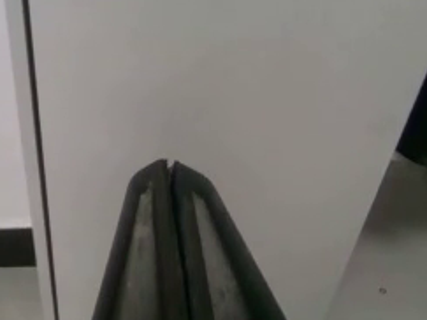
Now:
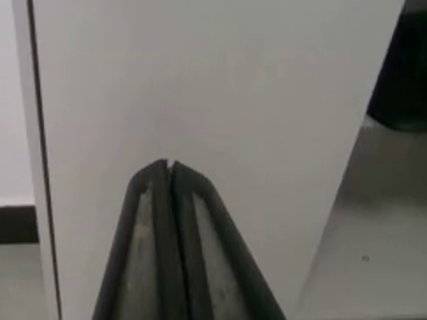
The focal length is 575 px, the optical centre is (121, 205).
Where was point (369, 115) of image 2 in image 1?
[401, 142]
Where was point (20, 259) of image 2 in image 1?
[17, 283]
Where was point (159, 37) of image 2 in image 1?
[170, 73]
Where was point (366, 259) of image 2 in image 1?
[384, 292]
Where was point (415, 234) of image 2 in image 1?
out of view
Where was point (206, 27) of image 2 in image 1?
[223, 62]
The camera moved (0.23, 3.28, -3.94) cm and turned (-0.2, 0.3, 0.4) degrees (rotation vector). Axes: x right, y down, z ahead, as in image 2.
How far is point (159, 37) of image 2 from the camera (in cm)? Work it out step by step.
Match in image 1: (170, 73)
Lens distortion: small
Without the rotation = (170, 73) rotated by (0.2, -0.3, -0.4) degrees = (166, 71)
Parallax in y = 71 - 37 = 34 px
Pixels from centre = 71 - 205 = -134 px
Depth = (focal length × move down - pixels from centre × move ahead) / parallax = (575 × 3.28 - (-134) × (-3.94)) / 34 = (1886 - 527.96) / 34 = 1358.04 / 34 = 39.9 cm
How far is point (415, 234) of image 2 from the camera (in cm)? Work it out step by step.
Match in image 1: out of view, so can't triangulate
Estimated depth ≈ 76.9 cm
